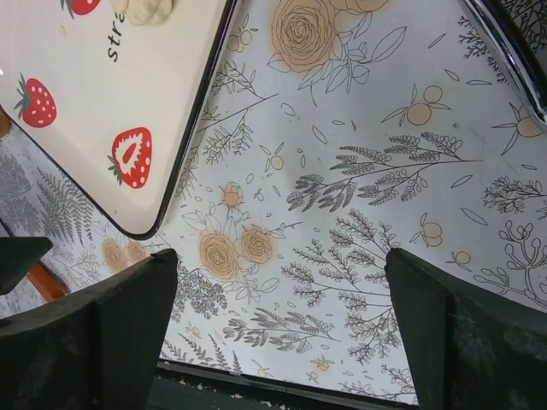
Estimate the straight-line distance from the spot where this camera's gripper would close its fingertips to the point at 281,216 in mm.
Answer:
93

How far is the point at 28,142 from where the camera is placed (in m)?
0.405

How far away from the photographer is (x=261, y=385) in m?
0.307

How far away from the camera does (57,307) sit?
3.44 inches

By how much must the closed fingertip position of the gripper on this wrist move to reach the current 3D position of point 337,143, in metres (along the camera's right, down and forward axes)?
(0.032, -0.055, 0.056)

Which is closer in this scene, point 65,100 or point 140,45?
point 140,45

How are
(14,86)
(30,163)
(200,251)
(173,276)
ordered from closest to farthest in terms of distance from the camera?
(173,276) < (200,251) < (14,86) < (30,163)

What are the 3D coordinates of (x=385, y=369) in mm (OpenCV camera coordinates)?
(72, 105, 232)

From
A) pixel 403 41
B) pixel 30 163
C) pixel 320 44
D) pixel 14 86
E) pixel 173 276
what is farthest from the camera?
pixel 30 163

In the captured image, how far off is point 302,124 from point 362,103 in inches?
1.48

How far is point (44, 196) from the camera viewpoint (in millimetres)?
419

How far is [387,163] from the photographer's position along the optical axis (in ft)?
0.634

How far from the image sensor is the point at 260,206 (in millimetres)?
248

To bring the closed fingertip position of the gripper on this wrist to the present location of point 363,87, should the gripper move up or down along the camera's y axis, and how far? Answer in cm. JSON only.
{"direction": "up", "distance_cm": 8.0}

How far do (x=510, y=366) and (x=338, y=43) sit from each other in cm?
16.8

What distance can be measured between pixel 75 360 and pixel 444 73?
17.6 cm

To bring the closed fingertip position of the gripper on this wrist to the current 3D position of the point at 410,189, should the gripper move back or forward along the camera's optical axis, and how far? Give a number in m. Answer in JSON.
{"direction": "forward", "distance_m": 0.041}

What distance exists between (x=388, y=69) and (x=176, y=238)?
21.0 centimetres

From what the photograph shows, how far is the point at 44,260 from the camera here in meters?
0.474

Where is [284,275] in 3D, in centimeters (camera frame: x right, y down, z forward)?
(0.8, 4.9, 25.5)

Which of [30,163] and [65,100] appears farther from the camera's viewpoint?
[30,163]

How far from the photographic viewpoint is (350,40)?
7.30 inches

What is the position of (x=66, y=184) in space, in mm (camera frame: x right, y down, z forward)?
(-214, -21, 387)

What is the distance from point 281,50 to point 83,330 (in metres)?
0.176

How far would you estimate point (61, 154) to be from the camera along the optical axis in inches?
14.42

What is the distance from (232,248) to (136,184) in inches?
4.20

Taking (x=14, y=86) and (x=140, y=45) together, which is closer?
(x=140, y=45)
